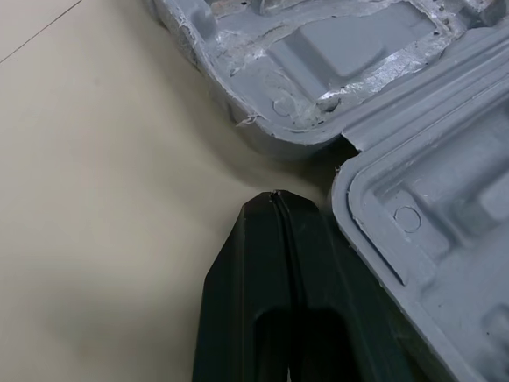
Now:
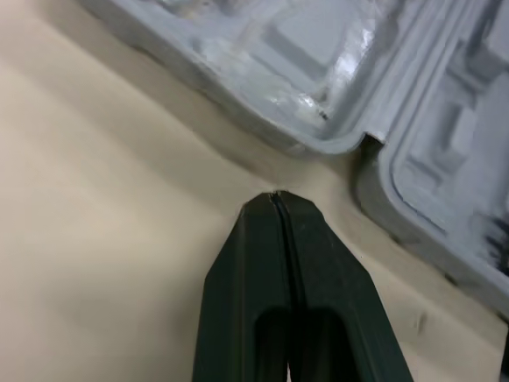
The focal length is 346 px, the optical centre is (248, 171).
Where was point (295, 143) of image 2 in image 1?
moved
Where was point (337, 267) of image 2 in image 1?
on the gripper
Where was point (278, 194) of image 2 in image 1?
on the gripper
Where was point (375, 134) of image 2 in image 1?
moved
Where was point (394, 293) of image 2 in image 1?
out of view
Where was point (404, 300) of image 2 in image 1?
out of view
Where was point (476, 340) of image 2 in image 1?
out of view
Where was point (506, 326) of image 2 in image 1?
out of view
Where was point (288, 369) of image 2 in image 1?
on the gripper
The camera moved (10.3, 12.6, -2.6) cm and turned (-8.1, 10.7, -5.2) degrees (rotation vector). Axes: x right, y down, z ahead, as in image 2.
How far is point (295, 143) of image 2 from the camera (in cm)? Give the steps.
Same point in image 1: it moved, so can't triangulate
Depth ≈ 10.3 cm
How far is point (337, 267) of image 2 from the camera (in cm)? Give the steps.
Same point in image 1: it moves with the camera, so can't triangulate
Depth ≈ 6.4 cm
